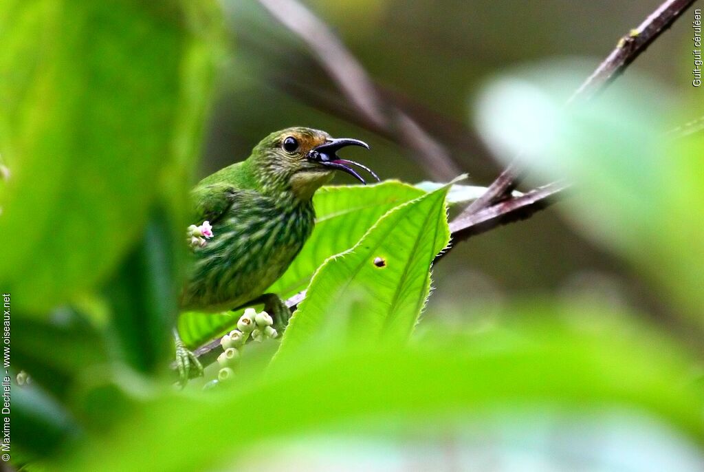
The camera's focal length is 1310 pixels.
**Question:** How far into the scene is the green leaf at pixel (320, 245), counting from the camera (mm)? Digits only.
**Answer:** 301

